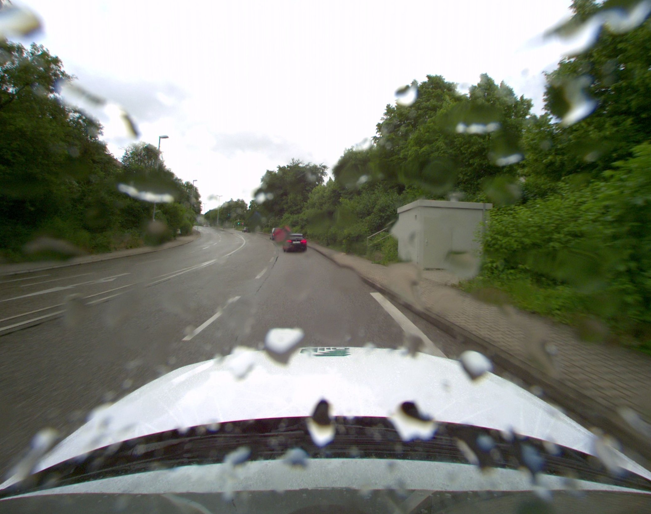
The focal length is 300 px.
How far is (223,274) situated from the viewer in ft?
38.1

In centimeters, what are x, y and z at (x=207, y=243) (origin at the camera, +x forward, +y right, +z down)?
(3526, -1399, -165)

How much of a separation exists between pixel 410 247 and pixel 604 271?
879 centimetres

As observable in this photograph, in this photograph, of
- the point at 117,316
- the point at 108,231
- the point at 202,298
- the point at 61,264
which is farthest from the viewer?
the point at 108,231

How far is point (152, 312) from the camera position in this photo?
19.9 feet

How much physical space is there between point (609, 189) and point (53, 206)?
872 inches

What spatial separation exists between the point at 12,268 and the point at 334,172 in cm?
3372

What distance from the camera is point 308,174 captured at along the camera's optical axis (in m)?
69.1

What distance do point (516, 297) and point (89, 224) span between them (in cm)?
2389

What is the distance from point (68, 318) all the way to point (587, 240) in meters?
8.81

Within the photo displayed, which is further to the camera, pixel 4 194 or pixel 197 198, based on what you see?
pixel 197 198

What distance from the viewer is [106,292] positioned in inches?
329

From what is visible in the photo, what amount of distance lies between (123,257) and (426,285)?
19.5 m

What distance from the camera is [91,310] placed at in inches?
248

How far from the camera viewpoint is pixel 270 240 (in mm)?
42671

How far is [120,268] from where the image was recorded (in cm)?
1391

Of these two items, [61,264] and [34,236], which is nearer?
[61,264]

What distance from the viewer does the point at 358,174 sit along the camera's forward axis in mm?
35666

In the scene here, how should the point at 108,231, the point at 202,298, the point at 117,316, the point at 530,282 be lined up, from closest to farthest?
the point at 117,316 < the point at 530,282 < the point at 202,298 < the point at 108,231

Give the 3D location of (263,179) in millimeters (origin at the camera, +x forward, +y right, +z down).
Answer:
(74912, -15899, -19478)

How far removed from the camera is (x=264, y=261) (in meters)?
16.1

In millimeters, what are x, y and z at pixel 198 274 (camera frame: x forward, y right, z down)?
(11617, -4905, 648)

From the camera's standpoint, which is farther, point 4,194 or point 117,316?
point 4,194
